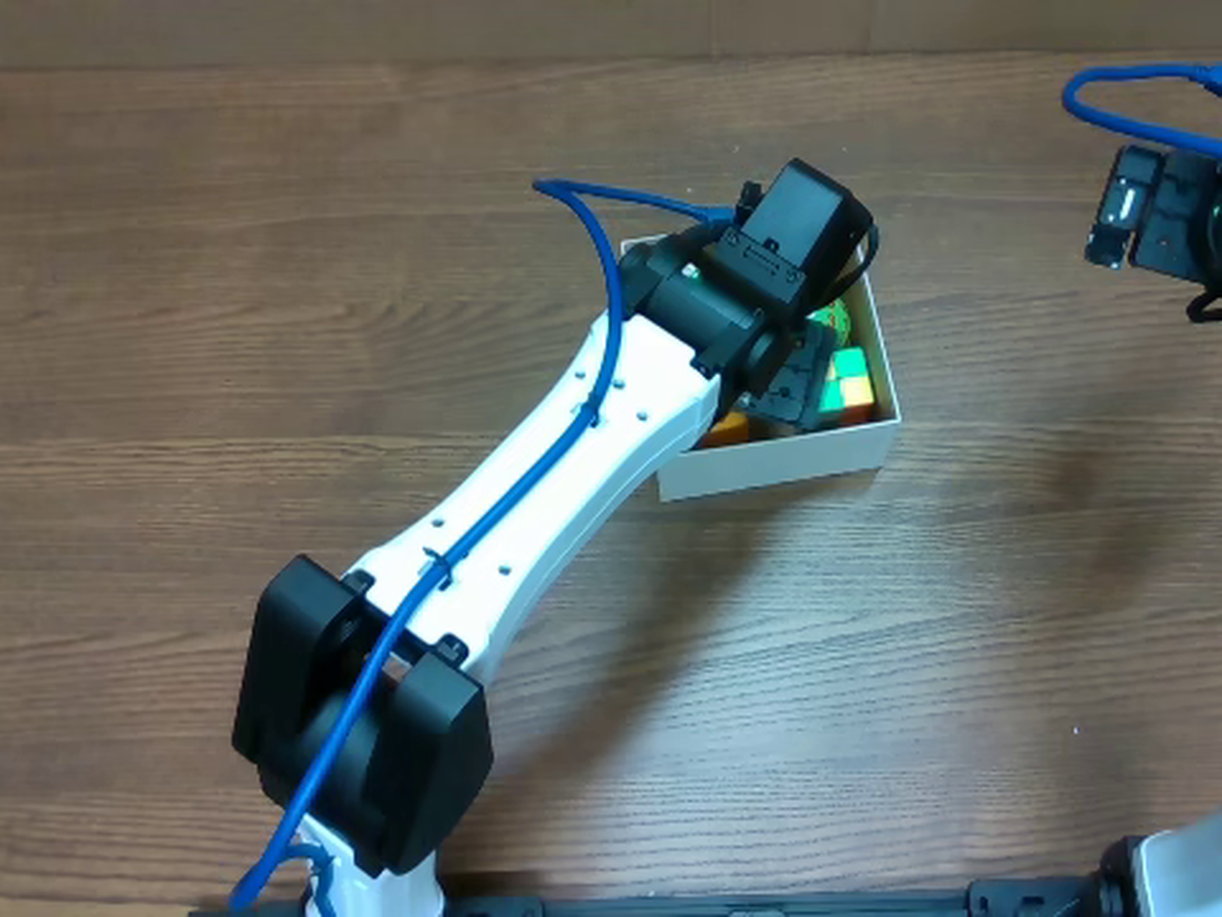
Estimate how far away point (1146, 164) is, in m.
0.658
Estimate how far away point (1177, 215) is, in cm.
63.9
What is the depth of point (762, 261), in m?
0.594
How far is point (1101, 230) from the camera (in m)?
0.669
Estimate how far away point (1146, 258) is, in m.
0.643
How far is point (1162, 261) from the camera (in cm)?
64.2
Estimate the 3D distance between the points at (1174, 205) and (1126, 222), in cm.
3.0
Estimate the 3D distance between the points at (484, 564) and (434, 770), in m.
0.080
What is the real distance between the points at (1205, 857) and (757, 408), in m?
0.349
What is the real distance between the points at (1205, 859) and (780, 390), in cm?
34.8
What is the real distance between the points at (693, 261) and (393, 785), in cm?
26.5
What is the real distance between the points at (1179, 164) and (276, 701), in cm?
53.1
